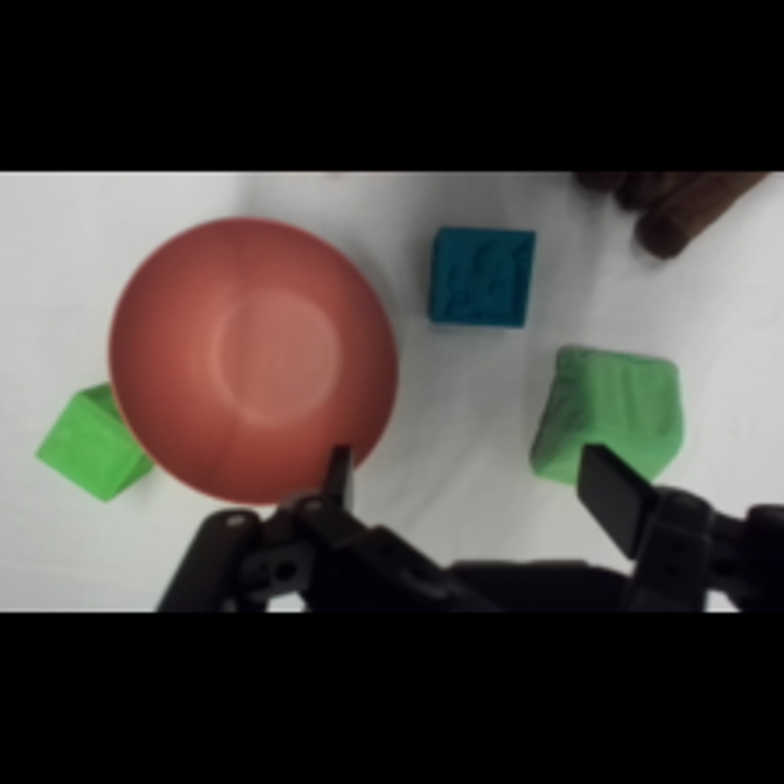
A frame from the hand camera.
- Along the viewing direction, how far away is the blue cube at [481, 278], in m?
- Roughly 0.251 meters.
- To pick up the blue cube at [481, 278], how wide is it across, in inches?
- I'd estimate 2.3 inches.
